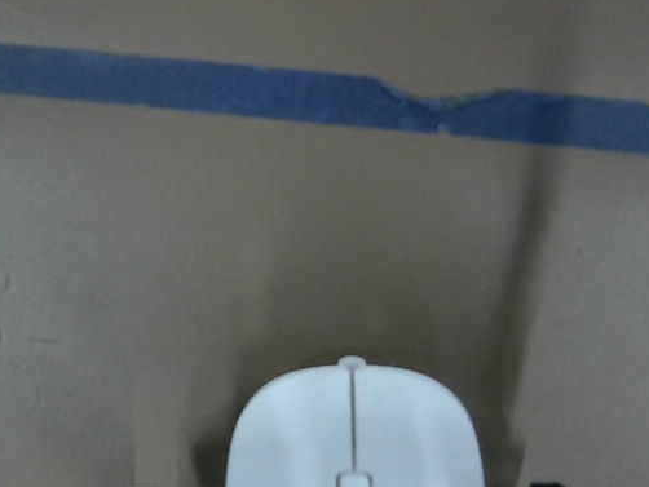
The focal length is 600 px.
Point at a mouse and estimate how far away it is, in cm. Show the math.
Pixel: (356, 476)
Endpoints: (226, 474), (482, 474)
Span in pixels = 482 - 226 = 256 px
Actual span ~ 5.5 cm
Distance = focal length * actual span / span in pixels = 600 * 5.5 / 256 = 12.9 cm
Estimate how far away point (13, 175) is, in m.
0.130
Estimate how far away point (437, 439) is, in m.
0.126
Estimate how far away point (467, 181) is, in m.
0.125
